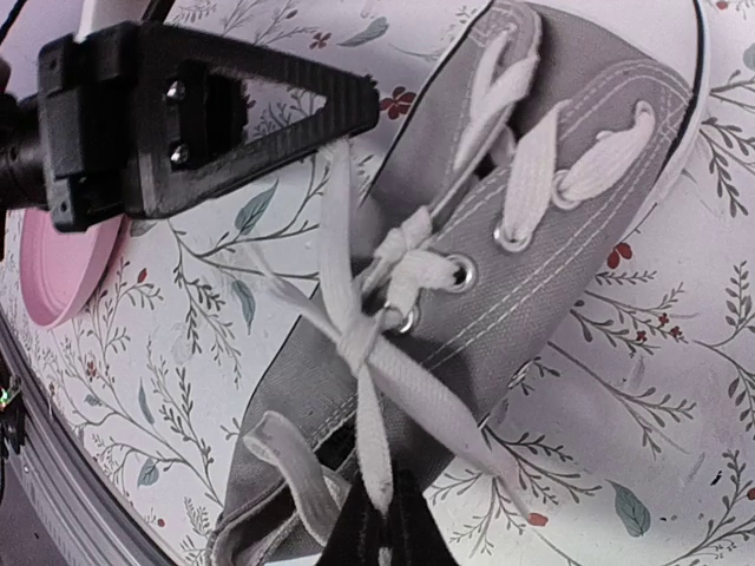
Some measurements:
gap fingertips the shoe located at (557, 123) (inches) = 4
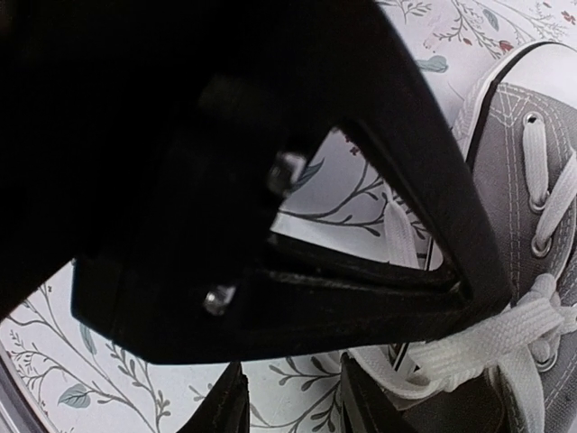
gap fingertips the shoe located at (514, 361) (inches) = 3
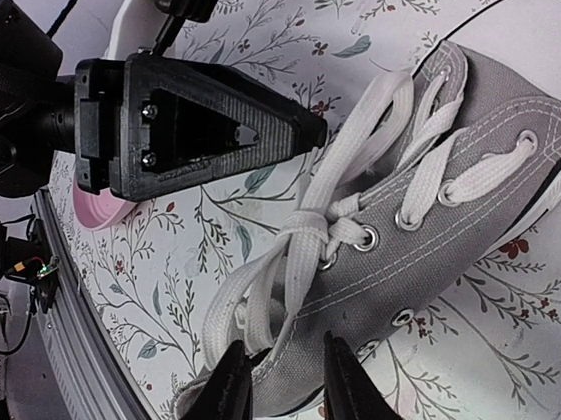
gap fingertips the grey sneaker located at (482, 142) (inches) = 4
